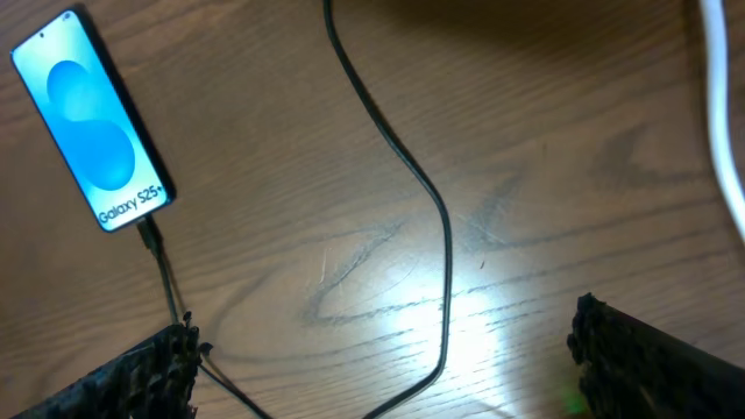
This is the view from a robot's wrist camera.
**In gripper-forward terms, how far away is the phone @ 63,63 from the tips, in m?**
around 0.229 meters

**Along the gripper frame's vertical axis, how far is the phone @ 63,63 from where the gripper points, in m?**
0.053 meters up

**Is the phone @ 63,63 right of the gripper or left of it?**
left

